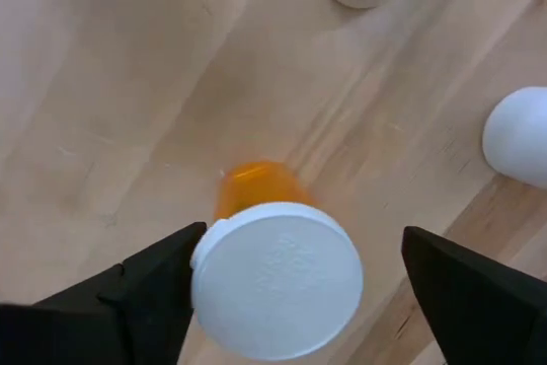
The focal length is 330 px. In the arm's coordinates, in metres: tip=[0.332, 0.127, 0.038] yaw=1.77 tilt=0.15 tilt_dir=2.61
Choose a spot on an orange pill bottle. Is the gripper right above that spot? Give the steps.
Orange pill bottle: pixel (278, 274)
Going straight down, the gripper lands at: (311, 242)
Gap right in the image ≈ -0.014 m
Gap up in the image ≈ 0.005 m (as if seen from straight overhead; perspective puts the point's pixel below the landing spot)
Image right, in the arm's axes = (cos(yaw), sin(yaw)) = (cos(1.77), sin(1.77)) = (-0.198, 0.980)
Image up, in the arm's axes = (-sin(yaw), cos(yaw)) = (-0.980, -0.198)
Move = gap right × image right + gap up × image up = -0.014 × (-0.198, 0.980) + 0.005 × (-0.980, -0.198) = (-0.002, -0.015) m
Target = tip + move = (0.332, 0.127) + (-0.002, -0.015) = (0.330, 0.112) m
Distance to move = √((-0.002)² + (-0.015)²) = 0.015 m
Lined up (within 0.02 m)? 0.015 < 0.02, so yes
